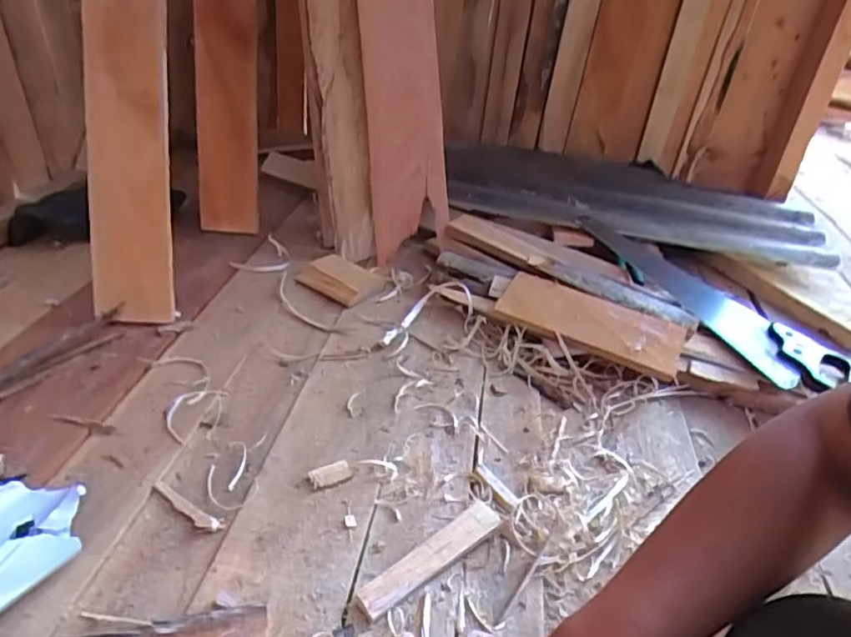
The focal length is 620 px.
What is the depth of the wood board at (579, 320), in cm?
82.1
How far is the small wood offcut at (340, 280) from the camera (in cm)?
93.7
